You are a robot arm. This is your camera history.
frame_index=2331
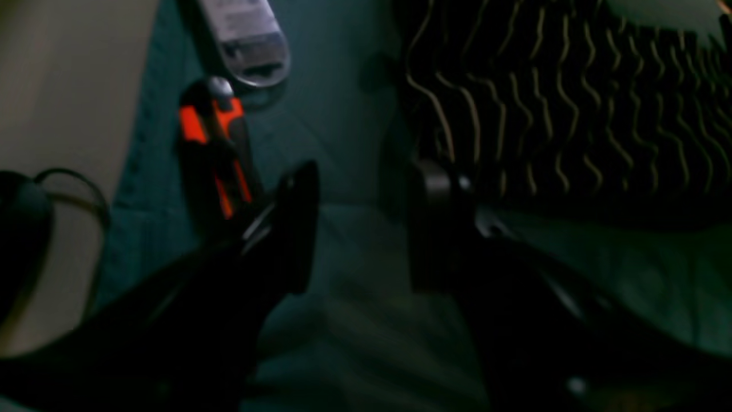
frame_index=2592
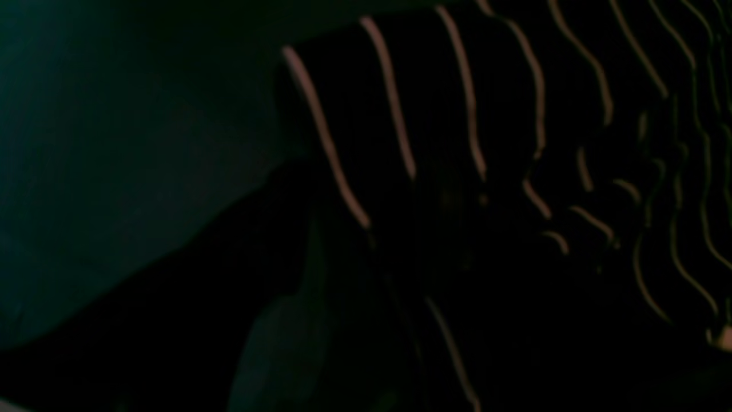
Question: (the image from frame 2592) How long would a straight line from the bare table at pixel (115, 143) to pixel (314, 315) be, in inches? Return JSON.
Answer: {"value_in": 3.4}

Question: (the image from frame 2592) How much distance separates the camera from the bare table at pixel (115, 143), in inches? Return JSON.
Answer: {"value_in": 3.6}

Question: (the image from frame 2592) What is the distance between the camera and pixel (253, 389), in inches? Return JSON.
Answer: {"value_in": 4.8}

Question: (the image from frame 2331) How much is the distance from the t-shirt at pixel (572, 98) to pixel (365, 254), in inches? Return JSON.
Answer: {"value_in": 9.1}

